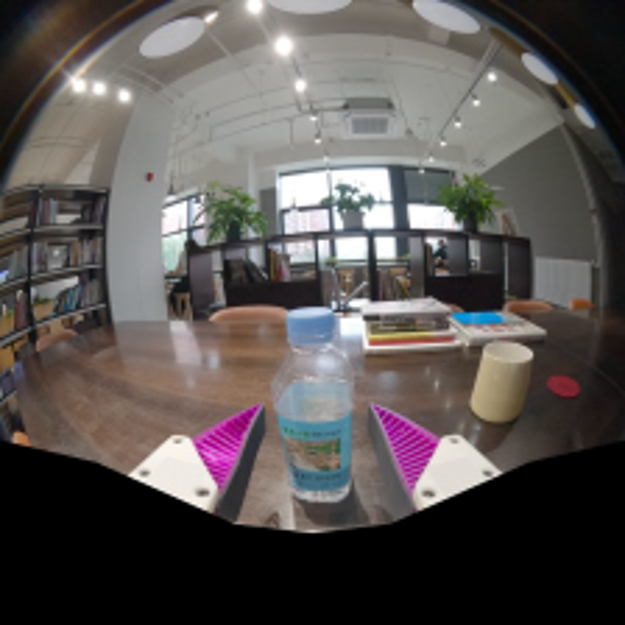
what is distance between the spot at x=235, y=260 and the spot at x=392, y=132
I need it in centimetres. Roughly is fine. 337 cm
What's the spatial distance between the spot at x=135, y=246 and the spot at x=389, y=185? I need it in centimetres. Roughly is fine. 576 cm
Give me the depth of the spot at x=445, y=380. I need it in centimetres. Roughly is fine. 37 cm
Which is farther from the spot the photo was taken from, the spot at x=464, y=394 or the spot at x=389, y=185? the spot at x=389, y=185
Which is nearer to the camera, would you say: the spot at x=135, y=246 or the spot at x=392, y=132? the spot at x=135, y=246
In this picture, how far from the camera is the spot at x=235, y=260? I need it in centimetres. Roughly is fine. 183 cm
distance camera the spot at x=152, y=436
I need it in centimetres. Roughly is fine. 25 cm
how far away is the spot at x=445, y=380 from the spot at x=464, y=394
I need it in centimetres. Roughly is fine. 6 cm
